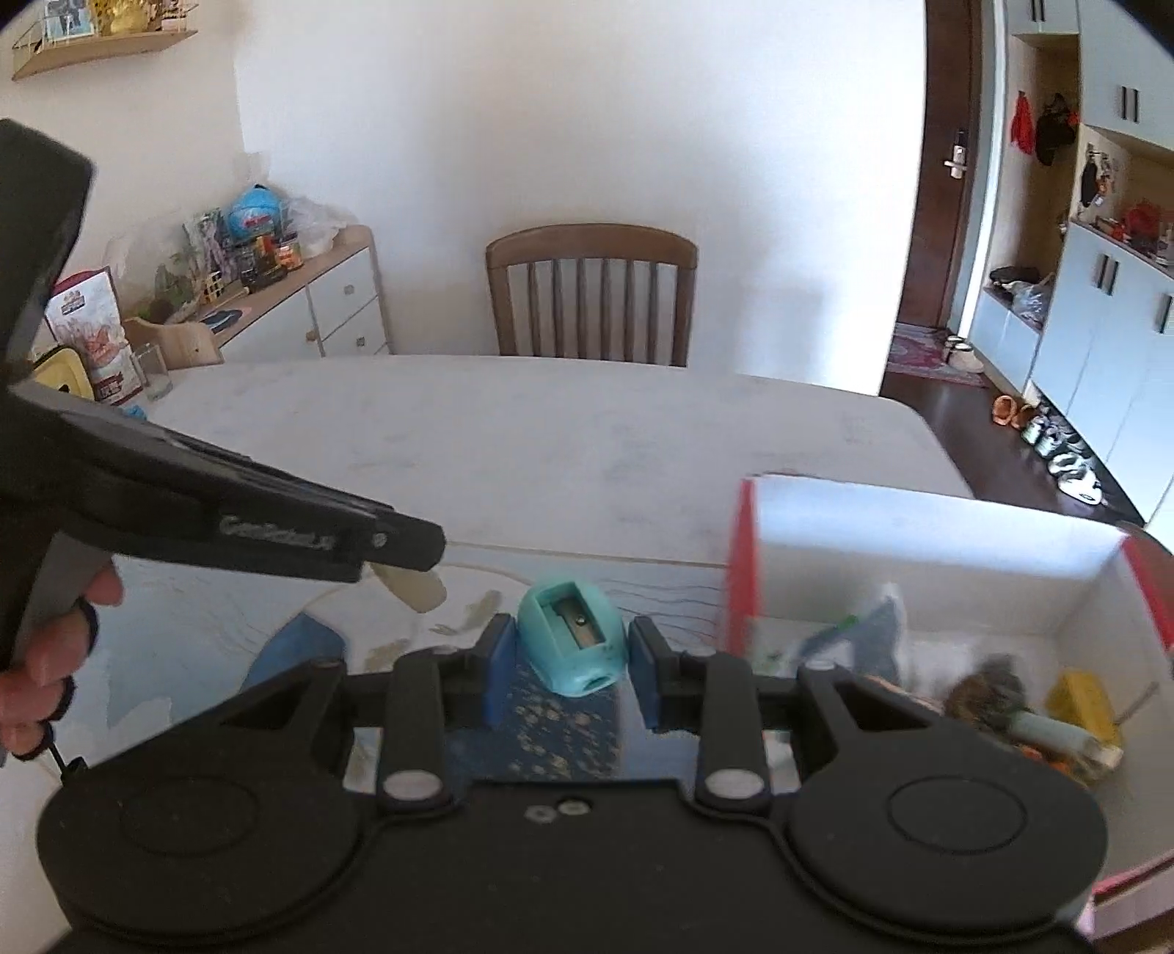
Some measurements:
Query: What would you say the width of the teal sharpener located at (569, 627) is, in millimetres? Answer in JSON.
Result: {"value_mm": 26}
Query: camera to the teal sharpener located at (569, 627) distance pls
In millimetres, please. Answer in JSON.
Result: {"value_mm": 141}
